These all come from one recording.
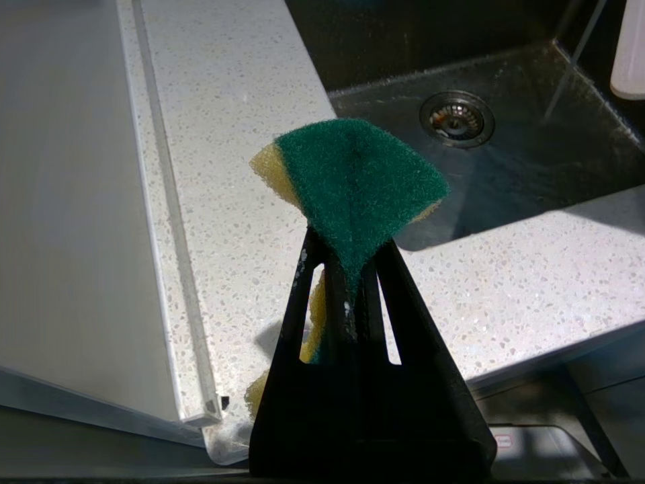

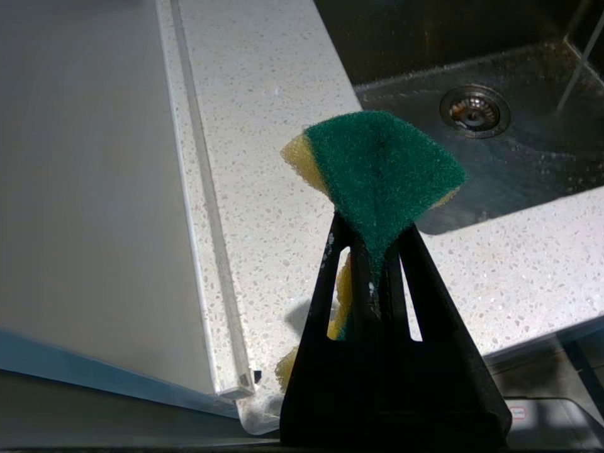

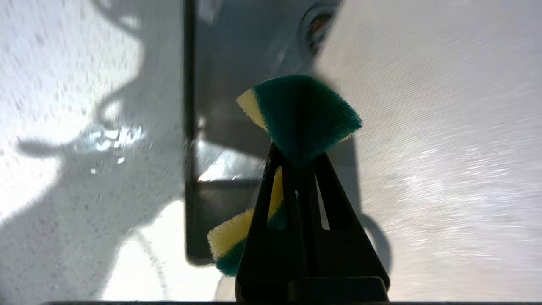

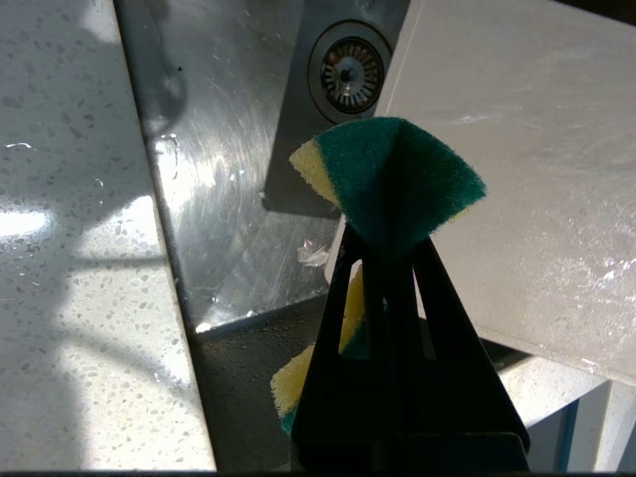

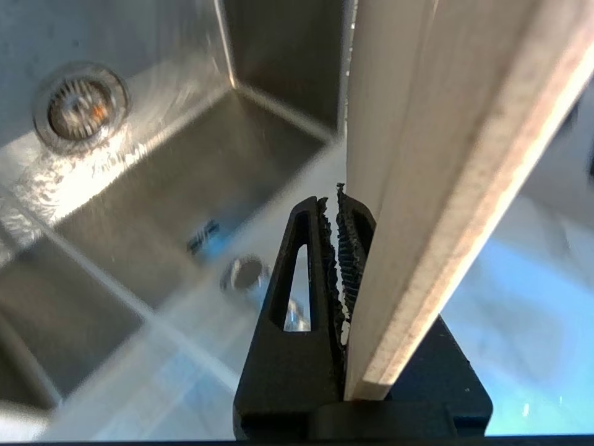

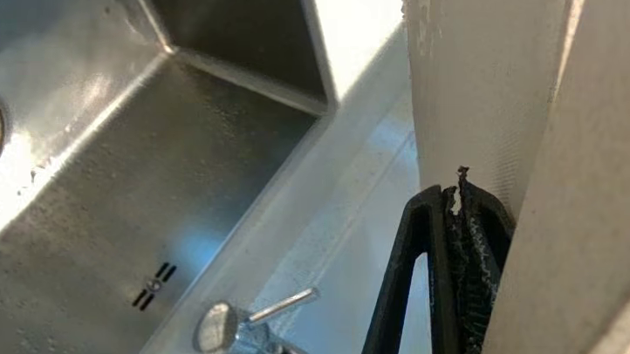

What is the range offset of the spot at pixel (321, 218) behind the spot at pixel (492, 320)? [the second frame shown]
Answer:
58 mm.
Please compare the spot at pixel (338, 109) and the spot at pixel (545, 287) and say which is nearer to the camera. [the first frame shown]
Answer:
The spot at pixel (545, 287).
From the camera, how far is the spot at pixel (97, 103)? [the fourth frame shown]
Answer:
217 mm.
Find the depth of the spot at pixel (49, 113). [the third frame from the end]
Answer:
209 mm.
